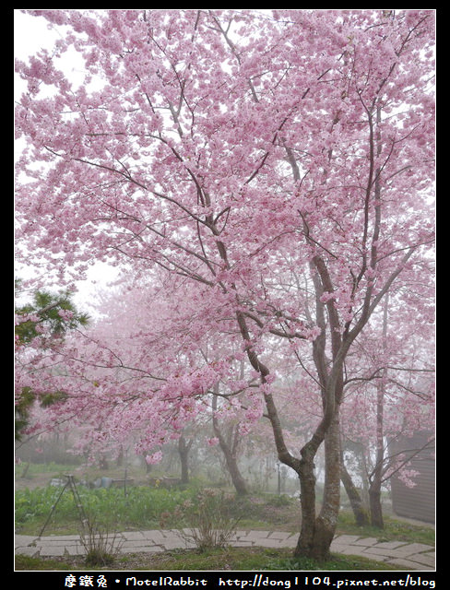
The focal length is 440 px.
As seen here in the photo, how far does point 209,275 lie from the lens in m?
7.57

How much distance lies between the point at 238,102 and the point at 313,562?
5537mm

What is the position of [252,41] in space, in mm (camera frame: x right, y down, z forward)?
(335, -3130, 5418)

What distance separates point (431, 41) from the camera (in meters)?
4.91

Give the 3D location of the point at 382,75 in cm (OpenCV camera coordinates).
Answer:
(154, -216, 431)

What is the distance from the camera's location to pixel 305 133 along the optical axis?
542cm

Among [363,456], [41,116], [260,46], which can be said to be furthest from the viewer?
[363,456]

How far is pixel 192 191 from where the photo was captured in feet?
20.6

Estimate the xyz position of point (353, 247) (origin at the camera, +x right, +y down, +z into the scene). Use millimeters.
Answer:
(1581, -584, 5406)

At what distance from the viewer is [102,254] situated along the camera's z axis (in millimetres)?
6387

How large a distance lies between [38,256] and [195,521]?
4.79 m

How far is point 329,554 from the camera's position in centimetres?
545

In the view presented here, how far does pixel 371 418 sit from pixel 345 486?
1.78 metres

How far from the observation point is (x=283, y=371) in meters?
12.0

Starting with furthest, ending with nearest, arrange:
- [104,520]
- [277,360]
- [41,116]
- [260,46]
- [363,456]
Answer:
[277,360]
[363,456]
[104,520]
[260,46]
[41,116]

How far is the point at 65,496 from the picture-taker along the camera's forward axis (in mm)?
9344

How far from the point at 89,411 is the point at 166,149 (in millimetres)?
3354

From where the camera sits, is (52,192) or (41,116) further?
(52,192)

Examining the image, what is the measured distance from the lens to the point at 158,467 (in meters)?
20.1

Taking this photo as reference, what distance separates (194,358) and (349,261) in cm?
278

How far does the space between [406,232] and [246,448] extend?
11549mm

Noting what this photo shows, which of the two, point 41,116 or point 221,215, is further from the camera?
point 221,215

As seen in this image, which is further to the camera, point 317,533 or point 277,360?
point 277,360
